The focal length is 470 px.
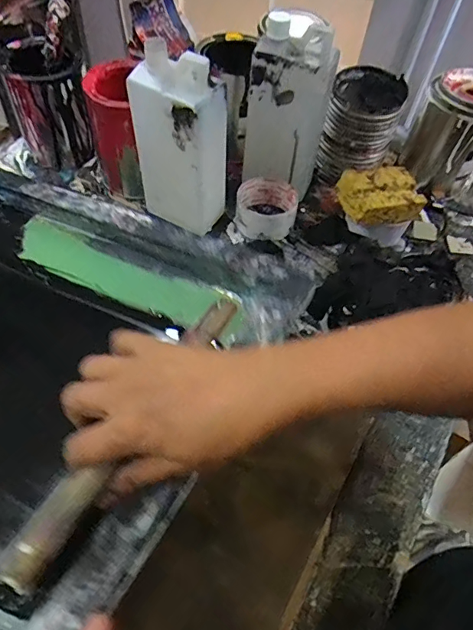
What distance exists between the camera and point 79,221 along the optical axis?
57.6 cm

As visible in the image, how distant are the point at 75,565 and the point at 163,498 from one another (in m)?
0.069

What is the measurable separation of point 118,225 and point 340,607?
1.477 ft

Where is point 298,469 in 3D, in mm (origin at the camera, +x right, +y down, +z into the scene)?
(78, 196, 593)

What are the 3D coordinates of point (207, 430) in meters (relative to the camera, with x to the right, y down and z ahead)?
(-0.018, 0.071, 0.287)

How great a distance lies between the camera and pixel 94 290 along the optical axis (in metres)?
0.520

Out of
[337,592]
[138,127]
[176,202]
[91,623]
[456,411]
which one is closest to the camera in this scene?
[91,623]

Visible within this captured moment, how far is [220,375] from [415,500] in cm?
29.4

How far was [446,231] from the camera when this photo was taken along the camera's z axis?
68.6 centimetres

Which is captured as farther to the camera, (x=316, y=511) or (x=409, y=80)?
(x=409, y=80)

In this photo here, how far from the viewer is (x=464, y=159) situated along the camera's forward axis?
670 millimetres

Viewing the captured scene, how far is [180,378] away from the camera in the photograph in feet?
0.980

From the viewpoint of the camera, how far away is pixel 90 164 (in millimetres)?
707

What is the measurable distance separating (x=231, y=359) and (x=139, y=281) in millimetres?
247

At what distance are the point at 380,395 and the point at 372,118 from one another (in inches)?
16.80

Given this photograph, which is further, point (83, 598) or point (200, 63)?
point (200, 63)

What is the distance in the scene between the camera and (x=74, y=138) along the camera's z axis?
2.251 ft

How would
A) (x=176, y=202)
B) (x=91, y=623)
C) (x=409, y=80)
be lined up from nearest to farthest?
(x=91, y=623) < (x=176, y=202) < (x=409, y=80)

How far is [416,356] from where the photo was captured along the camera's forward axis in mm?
322

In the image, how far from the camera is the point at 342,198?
0.609m

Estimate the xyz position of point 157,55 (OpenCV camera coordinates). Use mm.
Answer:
(-81, -265, 478)

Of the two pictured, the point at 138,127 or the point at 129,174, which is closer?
the point at 138,127

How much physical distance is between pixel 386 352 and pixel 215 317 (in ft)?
0.442
